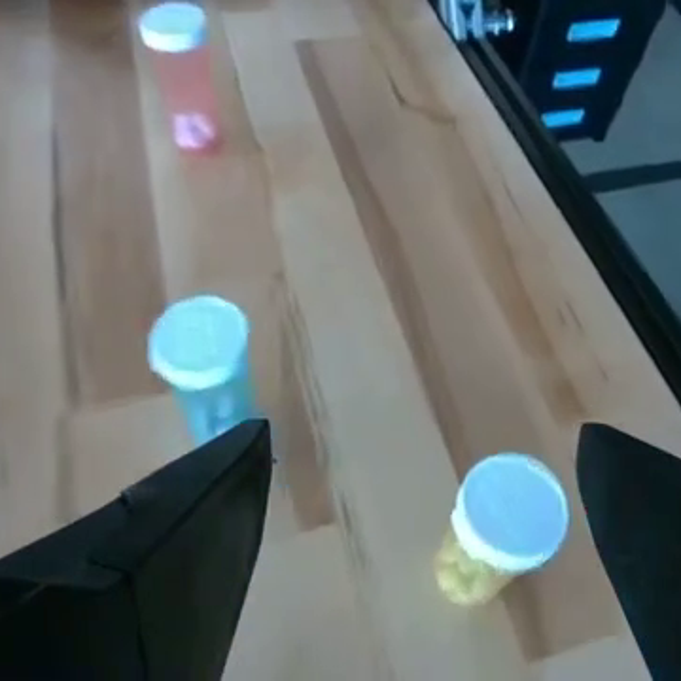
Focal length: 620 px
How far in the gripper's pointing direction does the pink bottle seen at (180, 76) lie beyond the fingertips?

0.194 metres

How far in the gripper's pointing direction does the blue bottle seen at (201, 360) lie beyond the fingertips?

0.058 metres

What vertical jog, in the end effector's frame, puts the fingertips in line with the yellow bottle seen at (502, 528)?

Down by 0.034 metres

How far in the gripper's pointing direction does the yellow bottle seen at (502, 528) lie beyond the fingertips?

0.024 metres

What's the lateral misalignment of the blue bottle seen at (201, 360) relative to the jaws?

Left by 0.059 metres

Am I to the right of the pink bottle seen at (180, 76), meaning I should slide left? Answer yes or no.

Yes

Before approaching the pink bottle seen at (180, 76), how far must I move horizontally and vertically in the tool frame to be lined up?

Left by 0.099 metres, up by 0.075 metres

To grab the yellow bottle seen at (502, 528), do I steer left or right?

Right

